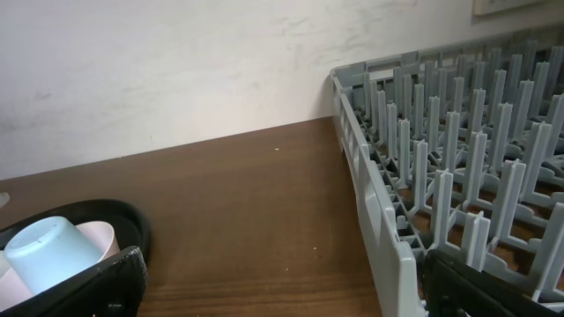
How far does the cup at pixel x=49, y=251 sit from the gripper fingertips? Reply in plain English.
My estimate: 298 mm.
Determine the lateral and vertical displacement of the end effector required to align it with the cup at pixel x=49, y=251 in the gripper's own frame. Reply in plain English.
It's 228 mm to the left and 129 mm down.
